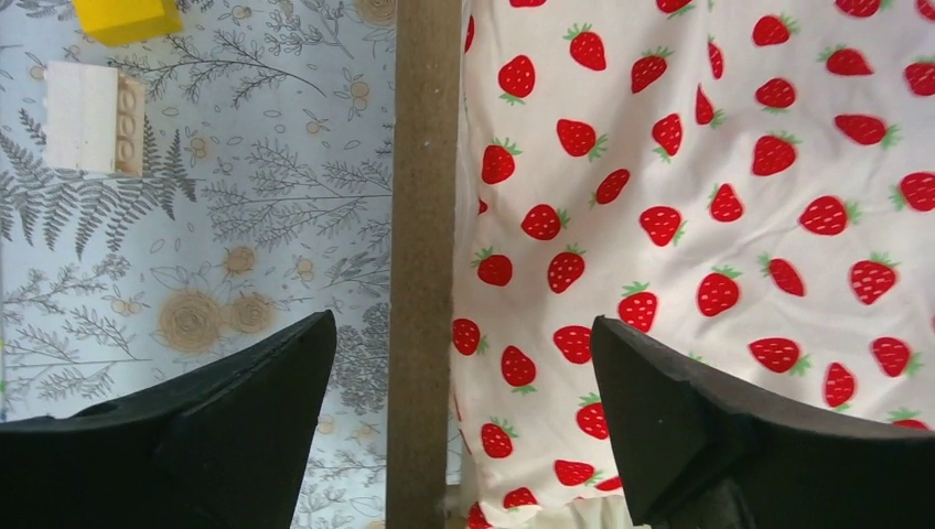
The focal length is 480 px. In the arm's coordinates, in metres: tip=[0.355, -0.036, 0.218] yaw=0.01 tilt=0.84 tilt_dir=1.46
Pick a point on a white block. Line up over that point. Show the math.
White block: at (95, 98)
Spot straight below the gripper: (429, 284)
Gap right in the picture: about -0.205 m
Gap up in the picture: about 0.116 m
Picture right, in the arm's axes = (cos(yaw), sin(yaw)) = (cos(0.01), sin(0.01)) = (1.000, 0.010)
Picture up, in the arm's axes = (-sin(yaw), cos(yaw)) = (-0.010, 1.000)
Move = gap right * picture right + gap up * picture up = -0.205 * (1.000, 0.010) + 0.116 * (-0.010, 1.000) = (-0.206, 0.114) m
New position = tip + move = (0.355, -0.036) + (-0.206, 0.114) = (0.149, 0.078) m
Distance to move = sqrt((-0.206)^2 + 0.114^2) = 0.235 m
Lined up to begin with (within 0.02 m)? 0.235 >= 0.02, so no
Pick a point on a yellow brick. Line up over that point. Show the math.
Yellow brick: at (118, 21)
Spot straight below the gripper: (429, 284)
Gap right in the picture: about -0.193 m
Gap up in the picture: about 0.165 m
Picture right, in the arm's axes = (cos(yaw), sin(yaw)) = (cos(0.01), sin(0.01)) = (1.000, 0.010)
Picture up, in the arm's axes = (-sin(yaw), cos(yaw)) = (-0.010, 1.000)
Move = gap right * picture right + gap up * picture up = -0.193 * (1.000, 0.010) + 0.165 * (-0.010, 1.000) = (-0.195, 0.163) m
New position = tip + move = (0.355, -0.036) + (-0.195, 0.163) = (0.160, 0.127) m
Distance to move = sqrt((-0.195)^2 + 0.163^2) = 0.254 m
Lined up to begin with (within 0.02 m)? 0.254 >= 0.02, so no
